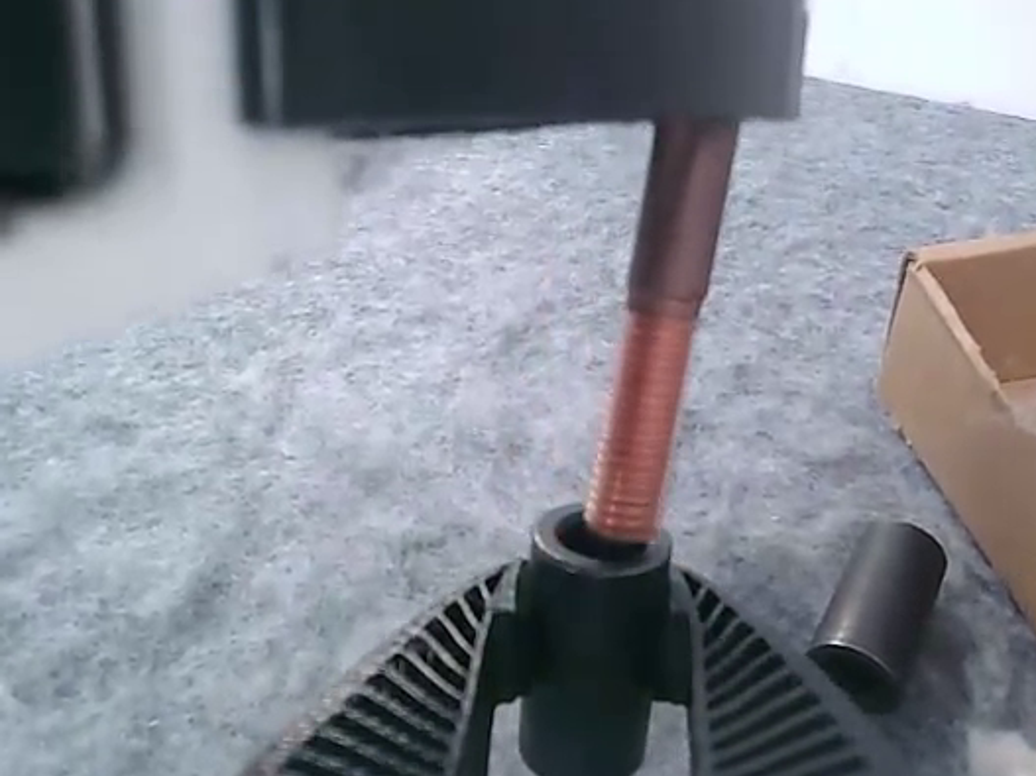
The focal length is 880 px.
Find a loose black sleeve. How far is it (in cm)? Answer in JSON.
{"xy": [881, 611], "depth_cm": 16.3}
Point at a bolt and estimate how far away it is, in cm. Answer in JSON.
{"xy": [653, 376], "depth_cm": 10.5}
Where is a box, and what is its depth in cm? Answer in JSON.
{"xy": [1025, 443], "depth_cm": 16.5}
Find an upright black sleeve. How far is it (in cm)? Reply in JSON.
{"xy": [586, 661], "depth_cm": 11.1}
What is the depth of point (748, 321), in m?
0.272
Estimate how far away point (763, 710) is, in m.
0.091
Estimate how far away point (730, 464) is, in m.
0.217
